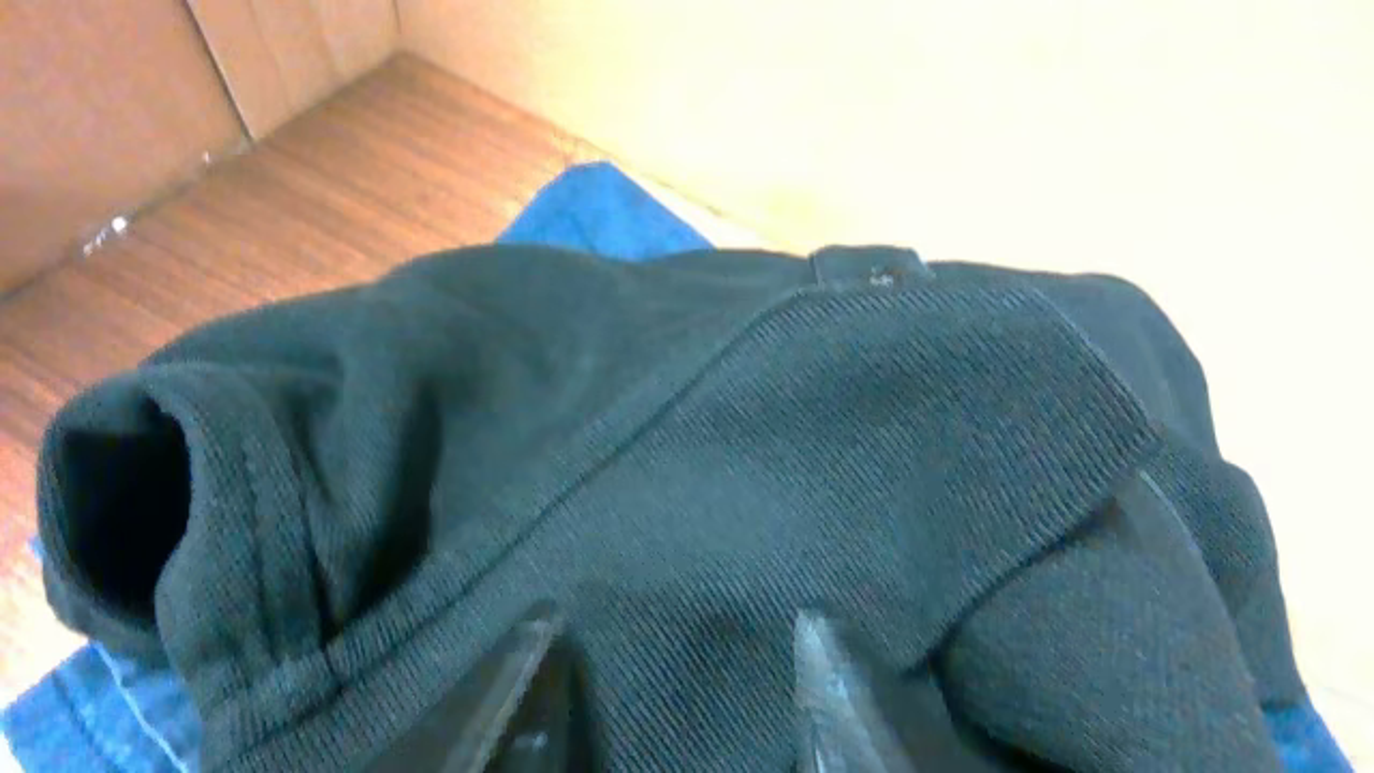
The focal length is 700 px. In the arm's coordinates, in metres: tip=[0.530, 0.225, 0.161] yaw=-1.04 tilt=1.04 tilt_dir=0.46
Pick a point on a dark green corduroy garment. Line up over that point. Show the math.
Dark green corduroy garment: pixel (703, 441)
Spot straight below the gripper: (679, 639)
Gap right in the picture ≈ 0.003 m
Gap up in the picture ≈ 0.028 m
Picture right, in the arm's axes = (cos(yaw), sin(yaw)) = (cos(-1.04), sin(-1.04)) = (0.506, -0.862)
Picture up, in the arm's axes = (-sin(yaw), cos(yaw)) = (0.862, 0.506)
Move = gap right × picture right + gap up × picture up = 0.003 × (0.506, -0.862) + 0.028 × (0.862, 0.506) = (0.026, 0.012) m
New position = tip + move = (0.530, 0.225) + (0.026, 0.012) = (0.556, 0.237) m
Length of the move = √(0.026² + 0.012²) = 0.029 m
Lined up to begin with (within 0.02 m)? 0.029 ≥ 0.02, so no
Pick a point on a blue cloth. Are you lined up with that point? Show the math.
Blue cloth: pixel (604, 224)
Spot straight below the gripper: (679, 639)
Gap right in the picture ≈ -0.019 m
Gap up in the picture ≈ 0.137 m
Picture right, in the arm's axes = (cos(yaw), sin(yaw)) = (cos(-1.04), sin(-1.04)) = (0.506, -0.862)
Picture up, in the arm's axes = (-sin(yaw), cos(yaw)) = (0.862, 0.506)
Move = gap right × picture right + gap up × picture up = -0.019 × (0.506, -0.862) + 0.137 × (0.862, 0.506) = (0.108, 0.086) m
New position = tip + move = (0.530, 0.225) + (0.108, 0.086) = (0.638, 0.311) m
Length of the move = √(0.108² + 0.086²) = 0.138 m
Lined up (within 0.02 m)? 0.138 ≥ 0.02, so no
